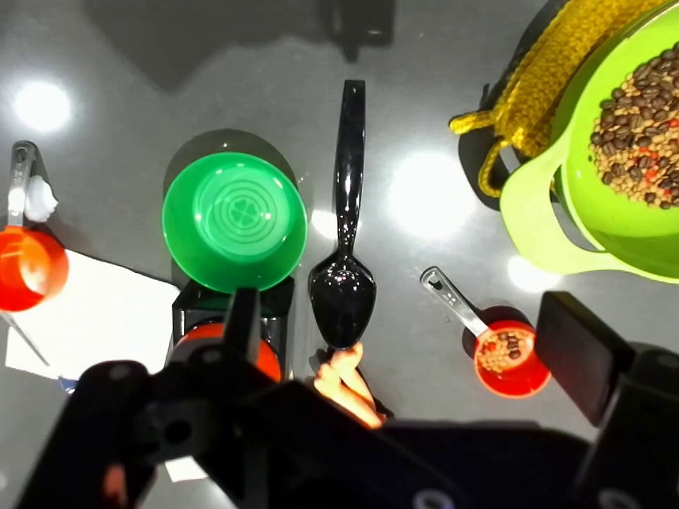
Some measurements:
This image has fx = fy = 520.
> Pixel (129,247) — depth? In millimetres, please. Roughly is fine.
About 474 mm
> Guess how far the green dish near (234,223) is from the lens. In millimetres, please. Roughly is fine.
About 454 mm
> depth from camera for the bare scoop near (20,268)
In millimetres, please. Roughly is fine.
About 475 mm
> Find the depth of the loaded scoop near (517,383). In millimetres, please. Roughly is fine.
About 483 mm
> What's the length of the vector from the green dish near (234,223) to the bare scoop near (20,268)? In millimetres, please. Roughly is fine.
About 216 mm
